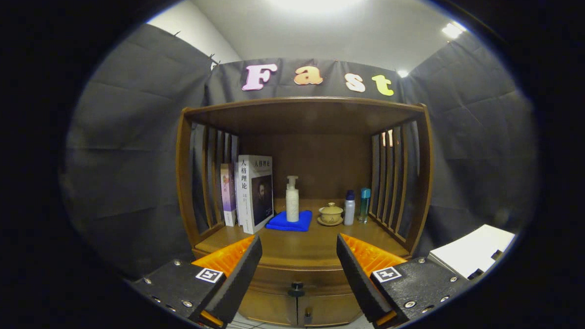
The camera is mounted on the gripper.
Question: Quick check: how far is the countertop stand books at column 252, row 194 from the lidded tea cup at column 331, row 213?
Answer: The straight-line distance between the countertop stand books at column 252, row 194 and the lidded tea cup at column 331, row 213 is 25.2 cm.

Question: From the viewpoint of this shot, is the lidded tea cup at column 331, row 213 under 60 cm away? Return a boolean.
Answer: True

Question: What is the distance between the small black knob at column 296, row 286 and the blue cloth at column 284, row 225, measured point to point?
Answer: The direct distance between the small black knob at column 296, row 286 and the blue cloth at column 284, row 225 works out to 23.6 cm.

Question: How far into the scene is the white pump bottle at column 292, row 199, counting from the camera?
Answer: The distance from the camera to the white pump bottle at column 292, row 199 is 51.8 cm.

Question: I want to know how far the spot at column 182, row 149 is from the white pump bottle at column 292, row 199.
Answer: A string stretched from the spot at column 182, row 149 to the white pump bottle at column 292, row 199 would measure 37.0 cm.

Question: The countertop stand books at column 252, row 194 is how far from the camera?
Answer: Relative to the camera, the countertop stand books at column 252, row 194 sits at a depth of 44.4 cm.

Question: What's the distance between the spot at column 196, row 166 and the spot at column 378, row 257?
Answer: The vector from the spot at column 196, row 166 to the spot at column 378, row 257 has a length of 111.9 cm.

